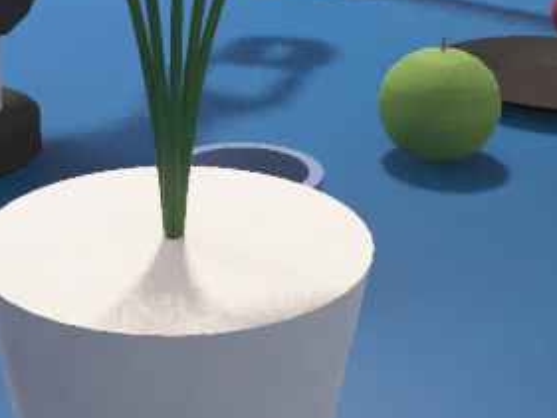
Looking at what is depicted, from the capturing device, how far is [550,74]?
100.4 centimetres

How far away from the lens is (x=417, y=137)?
77.8 cm

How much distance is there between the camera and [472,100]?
76.7 centimetres

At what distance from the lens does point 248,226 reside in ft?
1.312

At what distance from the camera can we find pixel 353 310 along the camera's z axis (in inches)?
14.60

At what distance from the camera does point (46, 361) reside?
1.137ft

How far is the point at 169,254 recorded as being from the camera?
0.378 m

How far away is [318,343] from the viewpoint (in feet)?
1.169
